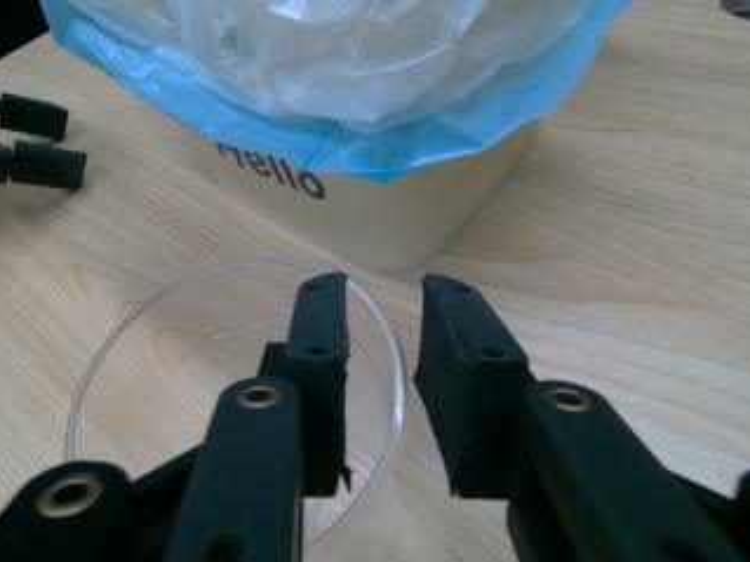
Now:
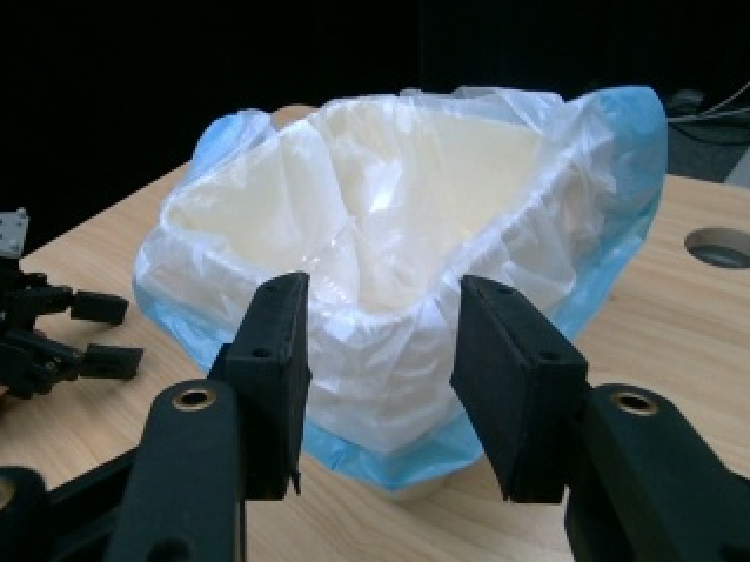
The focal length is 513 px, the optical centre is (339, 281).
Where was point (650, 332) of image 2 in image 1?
[678, 91]
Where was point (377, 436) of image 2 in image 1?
[361, 95]
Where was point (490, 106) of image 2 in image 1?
out of view
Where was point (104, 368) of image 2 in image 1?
[39, 169]
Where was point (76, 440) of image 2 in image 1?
[17, 251]
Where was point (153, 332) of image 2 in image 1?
[101, 143]
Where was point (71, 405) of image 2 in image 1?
[9, 219]
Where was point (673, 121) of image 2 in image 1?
out of view
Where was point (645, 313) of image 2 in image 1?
[672, 73]
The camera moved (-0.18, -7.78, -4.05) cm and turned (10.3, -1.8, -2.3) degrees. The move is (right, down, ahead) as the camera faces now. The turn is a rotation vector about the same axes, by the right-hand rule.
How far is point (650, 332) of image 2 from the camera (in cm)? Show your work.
Same point in image 1: (678, 91)
Lens distortion: small
Without the rotation = (678, 91) rotated by (-10.3, 1.8, 2.3) degrees = (691, 201)
Parallax in y = 201 − 332 = -131 px
Pixels from centre = 201 − 281 = -80 px
Depth = (focal length × move down − pixels from centre × move ahead) ÷ parallax = (513 × (-7.78) − (-80) × (-4.05)) ÷ (-131) = (-3991.14 − 324) ÷ (-131) = -4315.14 ÷ (-131) = 32.9 cm
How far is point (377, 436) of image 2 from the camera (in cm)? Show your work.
Same point in image 1: (361, 95)
Lens distortion: small
Without the rotation = (361, 95) rotated by (-10.3, 1.8, 2.3) degrees = (381, 195)
Parallax in y = 195 − 436 = -241 px
Pixels from centre = 195 − 281 = -86 px
Depth = (focal length × move down − pixels from centre × move ahead) ÷ parallax = (513 × (-7.78) − (-86) × (-4.05)) ÷ (-241) = (-3991.14 − 348.3) ÷ (-241) = -4339.44 ÷ (-241) = 18.0 cm
